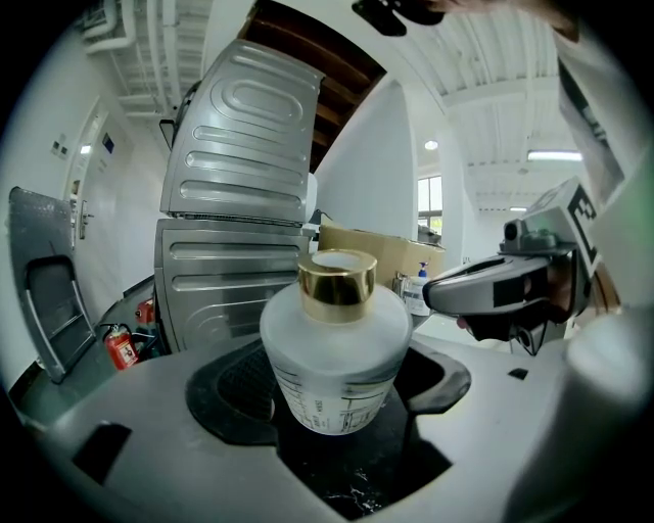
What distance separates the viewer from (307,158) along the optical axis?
20.82 inches

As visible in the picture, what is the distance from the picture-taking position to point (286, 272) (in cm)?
54.5

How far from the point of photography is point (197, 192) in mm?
337

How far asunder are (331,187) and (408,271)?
1483mm

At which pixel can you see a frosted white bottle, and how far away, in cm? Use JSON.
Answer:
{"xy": [336, 352], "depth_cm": 5.3}

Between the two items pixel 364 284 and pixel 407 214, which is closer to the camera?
pixel 364 284

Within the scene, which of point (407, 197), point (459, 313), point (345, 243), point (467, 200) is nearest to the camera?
point (459, 313)

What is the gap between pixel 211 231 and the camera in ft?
1.241

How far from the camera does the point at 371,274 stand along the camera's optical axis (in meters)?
0.067

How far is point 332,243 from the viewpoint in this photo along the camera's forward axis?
2.520 feet

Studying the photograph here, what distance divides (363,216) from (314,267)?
1.385 meters

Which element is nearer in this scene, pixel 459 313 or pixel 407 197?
pixel 459 313

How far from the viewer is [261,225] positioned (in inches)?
18.41

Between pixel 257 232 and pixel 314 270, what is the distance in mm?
465

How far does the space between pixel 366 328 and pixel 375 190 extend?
1.387 metres

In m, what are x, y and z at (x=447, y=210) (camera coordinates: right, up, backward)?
(1.307, 0.546, -1.427)

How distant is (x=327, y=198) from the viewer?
5.765 feet

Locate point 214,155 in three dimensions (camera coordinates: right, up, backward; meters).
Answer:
(-0.341, 0.310, -0.342)

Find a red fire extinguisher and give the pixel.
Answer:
(120, 346)
